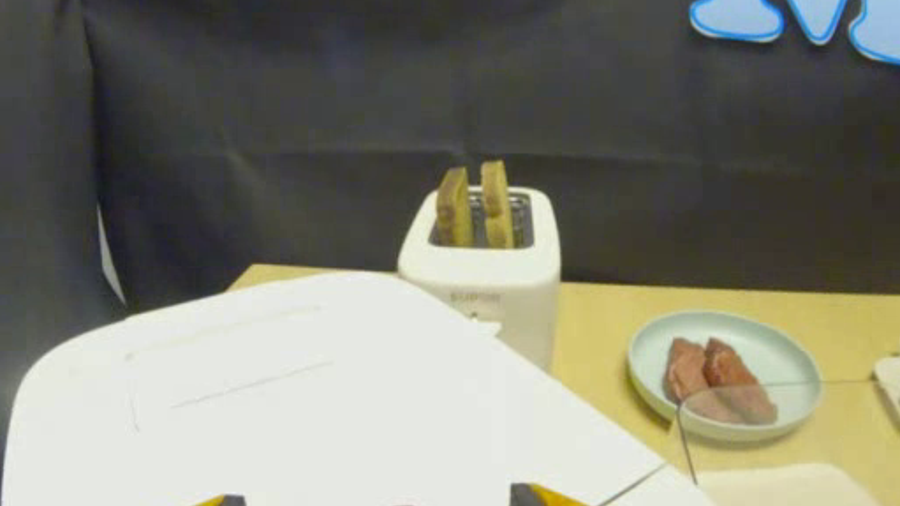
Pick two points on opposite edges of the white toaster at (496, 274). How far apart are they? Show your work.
Physical size ~ 12.3 cm
Edges: (399, 266), (557, 280)
Apparent size = sqrt((557 - 399)**2 + (280 - 266)**2) = 159 px
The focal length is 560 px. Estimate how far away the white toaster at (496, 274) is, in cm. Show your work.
Depth = focal length * physical size / apparent size = 560 * 12.3 / 159 = 43.3 cm
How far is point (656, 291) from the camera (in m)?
0.704
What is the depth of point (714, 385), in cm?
49.0
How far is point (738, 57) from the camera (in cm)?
52.8
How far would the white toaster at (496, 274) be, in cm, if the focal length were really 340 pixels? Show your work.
Depth = focal length * physical size / apparent size = 340 * 12.3 / 159 = 26.3 cm
